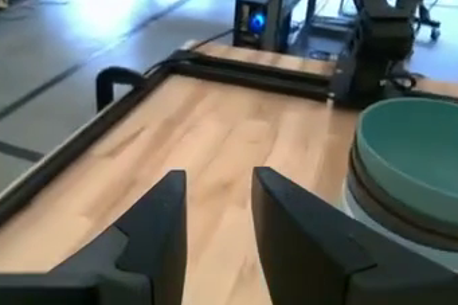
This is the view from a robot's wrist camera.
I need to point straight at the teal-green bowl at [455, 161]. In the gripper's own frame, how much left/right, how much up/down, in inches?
Right by 10.0 inches, down by 5.1 inches.
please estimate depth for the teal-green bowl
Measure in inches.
~16.2 inches.
